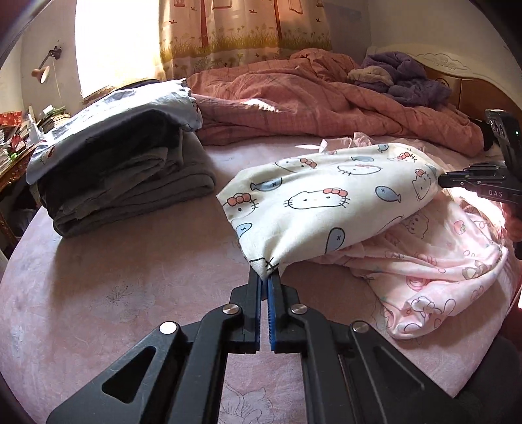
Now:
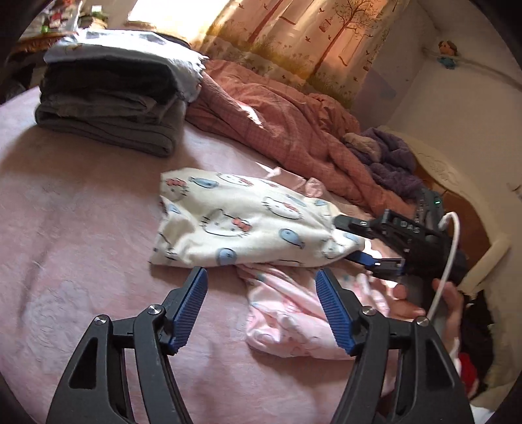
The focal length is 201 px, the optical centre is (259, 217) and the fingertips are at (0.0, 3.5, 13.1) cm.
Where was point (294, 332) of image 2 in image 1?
[430, 308]
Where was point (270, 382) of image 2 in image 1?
[424, 360]
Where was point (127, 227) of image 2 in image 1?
[222, 291]
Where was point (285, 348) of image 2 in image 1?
[428, 325]
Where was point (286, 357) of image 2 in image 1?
[430, 332]
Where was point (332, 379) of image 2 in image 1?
[470, 328]
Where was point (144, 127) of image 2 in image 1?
[170, 178]
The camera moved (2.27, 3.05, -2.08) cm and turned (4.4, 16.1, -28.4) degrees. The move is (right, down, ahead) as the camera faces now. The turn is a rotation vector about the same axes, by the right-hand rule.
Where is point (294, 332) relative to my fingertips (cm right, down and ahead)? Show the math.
In image 1: (430, 308)
Lens distortion: too large to triangulate
Depth by eye ~ 12.6 cm
Right of the camera ~ 2.5 cm
Down from the camera ~ 8.2 cm
Offset = (right, down, depth) - fingertips = (2.5, 8.2, 12.6) - (0.0, 3.5, 13.1) = (2.5, 4.7, -0.5) cm
Between the fingers? no
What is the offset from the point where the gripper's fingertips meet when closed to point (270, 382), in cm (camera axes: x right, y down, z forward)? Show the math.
In image 1: (424, 360)
Lens distortion: too large to triangulate
Depth by eye ~ 11.5 cm
Right of the camera ~ 0.8 cm
Down from the camera ~ 12.6 cm
Offset = (right, down, depth) - fingertips = (0.8, 12.6, 11.5) - (0.0, 3.5, 13.1) = (0.8, 9.1, -1.6) cm
Between the fingers? no
